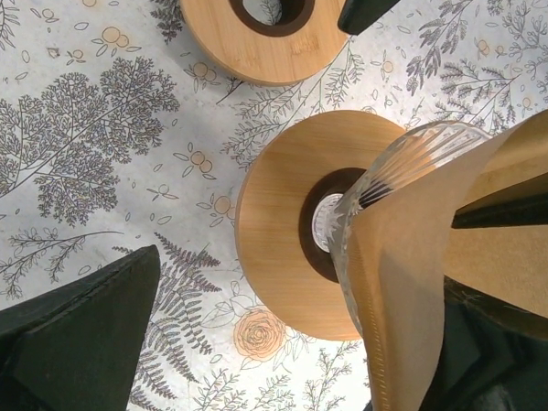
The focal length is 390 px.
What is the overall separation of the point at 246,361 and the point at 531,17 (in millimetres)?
392

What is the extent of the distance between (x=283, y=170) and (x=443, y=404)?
0.405 ft

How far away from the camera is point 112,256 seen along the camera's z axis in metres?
0.259

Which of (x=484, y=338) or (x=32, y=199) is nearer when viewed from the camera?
(x=484, y=338)

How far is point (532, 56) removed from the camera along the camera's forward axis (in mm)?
361

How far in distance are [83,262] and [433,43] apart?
12.53 inches

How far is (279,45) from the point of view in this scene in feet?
0.863

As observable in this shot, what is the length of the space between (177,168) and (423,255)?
0.664ft

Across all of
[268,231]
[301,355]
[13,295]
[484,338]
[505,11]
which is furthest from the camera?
[505,11]

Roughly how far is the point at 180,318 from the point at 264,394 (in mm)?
88

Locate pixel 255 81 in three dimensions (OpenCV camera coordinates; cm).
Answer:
(-1.2, -8.2, 26.1)

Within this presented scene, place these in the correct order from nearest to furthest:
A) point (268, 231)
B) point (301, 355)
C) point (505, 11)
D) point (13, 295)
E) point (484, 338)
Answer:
point (484, 338), point (268, 231), point (13, 295), point (301, 355), point (505, 11)

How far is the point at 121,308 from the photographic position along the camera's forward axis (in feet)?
0.373

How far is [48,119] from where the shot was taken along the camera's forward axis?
0.247 m

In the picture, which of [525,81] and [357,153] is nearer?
[357,153]

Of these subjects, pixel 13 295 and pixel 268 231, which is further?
pixel 13 295

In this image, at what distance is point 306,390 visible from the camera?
0.988 feet

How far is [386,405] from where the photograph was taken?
115 mm

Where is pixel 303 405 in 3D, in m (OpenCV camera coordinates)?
(0.023, 0.155, 0.301)

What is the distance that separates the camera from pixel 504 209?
0.116 metres

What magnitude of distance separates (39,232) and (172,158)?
0.095 m

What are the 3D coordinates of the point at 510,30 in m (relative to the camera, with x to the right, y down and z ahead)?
(0.213, -0.158, 0.353)

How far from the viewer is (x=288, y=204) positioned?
194 mm
